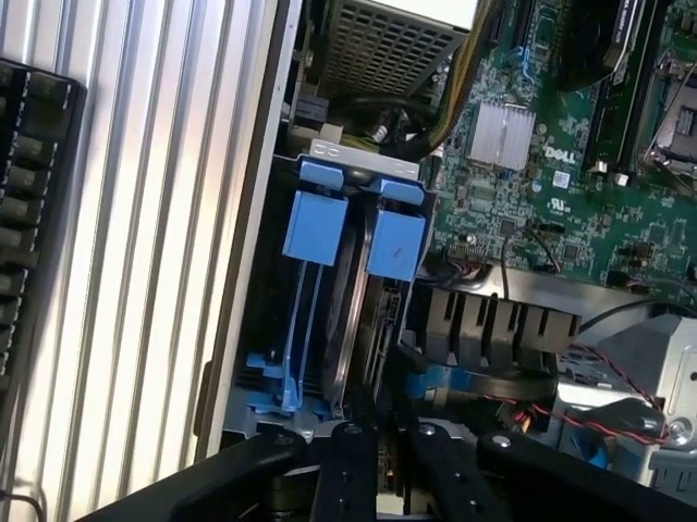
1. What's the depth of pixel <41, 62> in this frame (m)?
0.290
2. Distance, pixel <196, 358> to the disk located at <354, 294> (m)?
0.202
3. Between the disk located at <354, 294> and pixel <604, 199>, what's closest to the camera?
disk located at <354, 294>
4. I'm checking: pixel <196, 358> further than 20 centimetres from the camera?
yep
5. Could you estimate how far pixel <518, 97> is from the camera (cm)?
32.0
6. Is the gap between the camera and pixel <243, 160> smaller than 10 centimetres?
nope
